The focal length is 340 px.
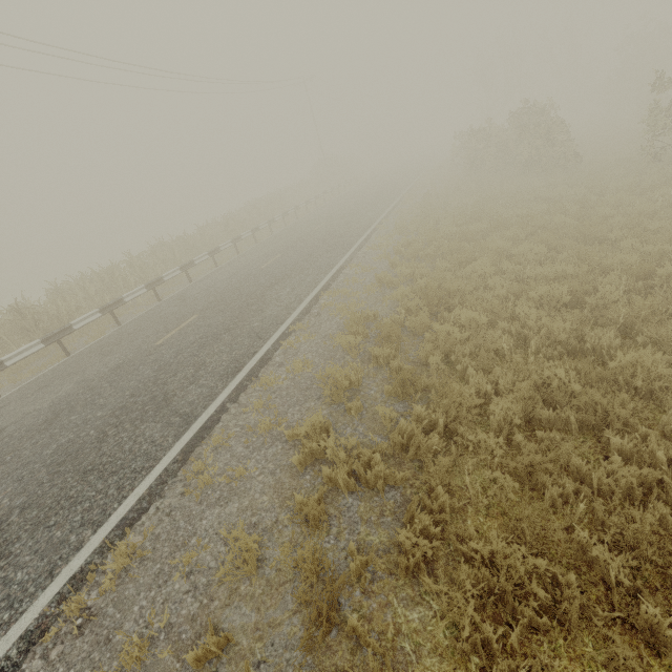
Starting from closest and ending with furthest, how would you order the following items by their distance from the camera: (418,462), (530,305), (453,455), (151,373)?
1. (453,455)
2. (418,462)
3. (530,305)
4. (151,373)

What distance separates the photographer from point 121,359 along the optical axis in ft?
29.5

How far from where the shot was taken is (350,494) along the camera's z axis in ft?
13.7

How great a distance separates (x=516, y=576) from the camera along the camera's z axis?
9.53 ft

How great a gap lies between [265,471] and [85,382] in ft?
20.4

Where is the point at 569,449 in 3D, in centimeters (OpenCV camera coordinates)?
(268, 131, 386)

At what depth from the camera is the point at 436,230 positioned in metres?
12.3

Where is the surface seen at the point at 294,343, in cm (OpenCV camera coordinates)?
(-98, 19, 798)

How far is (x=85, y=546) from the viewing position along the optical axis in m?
4.23

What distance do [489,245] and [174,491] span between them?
9.55m

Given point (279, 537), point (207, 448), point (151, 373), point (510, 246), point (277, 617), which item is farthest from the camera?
point (510, 246)

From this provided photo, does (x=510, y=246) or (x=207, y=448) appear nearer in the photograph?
(x=207, y=448)

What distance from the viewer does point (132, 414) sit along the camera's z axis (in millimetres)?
6523

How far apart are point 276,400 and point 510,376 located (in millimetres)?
3941

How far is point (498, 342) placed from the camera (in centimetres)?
569

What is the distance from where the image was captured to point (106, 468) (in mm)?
5348

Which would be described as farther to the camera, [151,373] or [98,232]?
[98,232]

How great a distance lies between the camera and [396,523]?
3.79 meters

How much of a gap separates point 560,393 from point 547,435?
689 mm

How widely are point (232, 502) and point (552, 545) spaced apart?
12.2 ft

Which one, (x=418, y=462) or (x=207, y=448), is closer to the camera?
(x=418, y=462)

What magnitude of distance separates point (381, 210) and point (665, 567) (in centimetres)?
1894

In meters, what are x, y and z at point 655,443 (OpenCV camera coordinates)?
(3.43, 1.16, 3.61)
